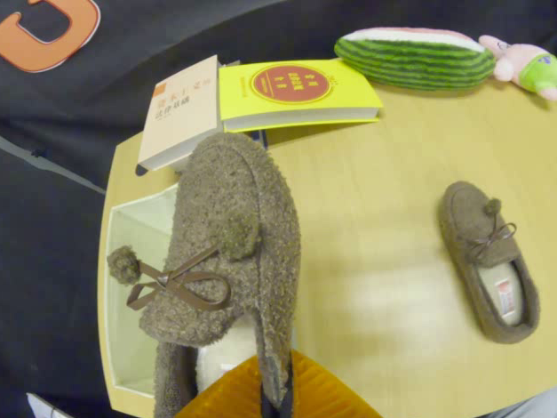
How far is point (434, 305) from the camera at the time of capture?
31.4 centimetres

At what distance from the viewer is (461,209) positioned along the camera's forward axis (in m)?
0.297

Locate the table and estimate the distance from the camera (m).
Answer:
[391,307], 0.335 m

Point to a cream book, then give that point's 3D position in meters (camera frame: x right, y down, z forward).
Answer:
(180, 114), at (-0.171, -0.199, 0.477)

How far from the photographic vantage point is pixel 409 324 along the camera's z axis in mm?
316

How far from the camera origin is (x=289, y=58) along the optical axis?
64.7 cm

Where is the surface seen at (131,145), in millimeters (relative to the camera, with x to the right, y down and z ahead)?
(-395, -211, 712)

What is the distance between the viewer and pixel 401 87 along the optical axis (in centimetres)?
48.1

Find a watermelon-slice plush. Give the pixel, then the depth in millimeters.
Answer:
(415, 58), 377 millimeters

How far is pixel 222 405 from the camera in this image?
81mm

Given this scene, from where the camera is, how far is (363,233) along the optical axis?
0.395 metres

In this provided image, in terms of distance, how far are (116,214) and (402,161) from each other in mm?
424

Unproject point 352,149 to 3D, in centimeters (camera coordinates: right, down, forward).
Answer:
(12.0, -11.4, 46.1)

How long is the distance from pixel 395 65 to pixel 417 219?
0.299 metres

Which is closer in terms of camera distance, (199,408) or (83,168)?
(199,408)

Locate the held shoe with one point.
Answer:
(230, 262)

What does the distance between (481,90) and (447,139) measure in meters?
0.186

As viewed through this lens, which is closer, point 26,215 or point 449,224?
point 449,224

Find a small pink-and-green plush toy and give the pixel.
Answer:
(529,66)

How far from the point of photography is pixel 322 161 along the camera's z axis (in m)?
0.471

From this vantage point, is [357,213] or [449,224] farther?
[357,213]

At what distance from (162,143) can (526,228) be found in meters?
0.585

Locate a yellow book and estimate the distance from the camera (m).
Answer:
[297, 94], 0.445 m
